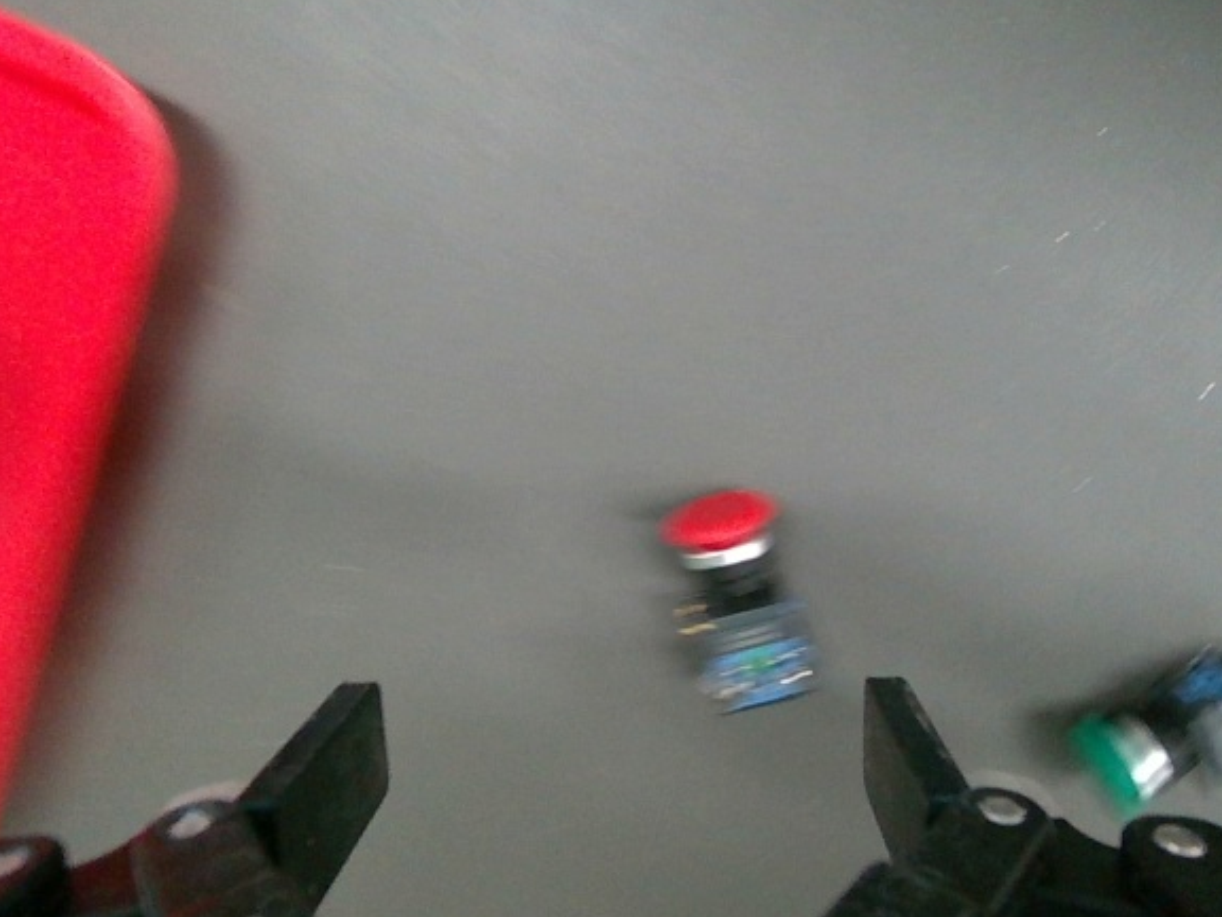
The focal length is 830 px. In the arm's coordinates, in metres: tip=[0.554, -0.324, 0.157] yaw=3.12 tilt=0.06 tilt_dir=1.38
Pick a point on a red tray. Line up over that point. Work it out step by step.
Red tray: at (85, 179)
Going straight down, the gripper lands at: (657, 518)
Gap right in the picture ≈ -0.205 m
Gap up in the picture ≈ 0.135 m
Picture right, in the arm's axes = (cos(yaw), sin(yaw)) = (cos(3.12), sin(3.12)) = (-1.000, 0.022)
Picture up, in the arm's axes = (-sin(yaw), cos(yaw)) = (-0.022, -1.000)
Move = gap right * picture right + gap up * picture up = -0.205 * (-1.000, 0.022) + 0.135 * (-0.022, -1.000) = (0.202, -0.140) m
New position = tip + move = (0.554, -0.324) + (0.202, -0.140) = (0.756, -0.464) m
Distance to move = sqrt(0.202^2 + (-0.140)^2) = 0.246 m
Lined up to begin with (within 0.02 m)? 0.246 >= 0.02, so no
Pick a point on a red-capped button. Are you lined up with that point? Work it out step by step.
Red-capped button: at (718, 521)
Going straight down, the gripper lands at: (657, 518)
Gap right in the picture ≈ 0.024 m
Gap up in the picture ≈ 0.005 m
Picture right, in the arm's axes = (cos(yaw), sin(yaw)) = (cos(3.12), sin(3.12)) = (-1.000, 0.022)
Picture up, in the arm's axes = (-sin(yaw), cos(yaw)) = (-0.022, -1.000)
Move = gap right * picture right + gap up * picture up = 0.024 * (-1.000, 0.022) + 0.005 * (-0.022, -1.000) = (-0.024, -0.004) m
New position = tip + move = (0.554, -0.324) + (-0.024, -0.004) = (0.530, -0.328) m
Distance to move = sqrt((-0.024)^2 + (-0.004)^2) = 0.024 m
Lined up (within 0.02 m)? 0.024 >= 0.02, so no
